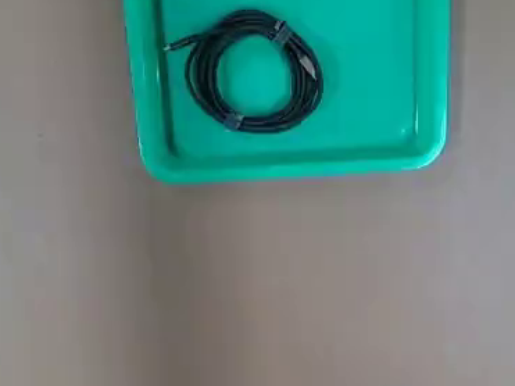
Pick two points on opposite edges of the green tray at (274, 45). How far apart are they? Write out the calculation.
Actual span ≈ 33.5 cm
Opposite edges: (130, 54), (448, 36)
Span in pixels = √((448 − 130)² + (54 − 36)²) = 319 px
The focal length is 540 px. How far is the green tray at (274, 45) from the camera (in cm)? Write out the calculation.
Depth = focal length × actual span / span in pixels = 540 × 33.5 / 319 = 56.7 cm
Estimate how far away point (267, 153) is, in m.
0.610
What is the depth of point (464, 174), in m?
0.615
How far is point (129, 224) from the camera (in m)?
0.630
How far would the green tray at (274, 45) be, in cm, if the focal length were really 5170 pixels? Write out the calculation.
Depth = focal length × actual span / span in pixels = 5170 × 33.5 / 319 = 542.9 cm
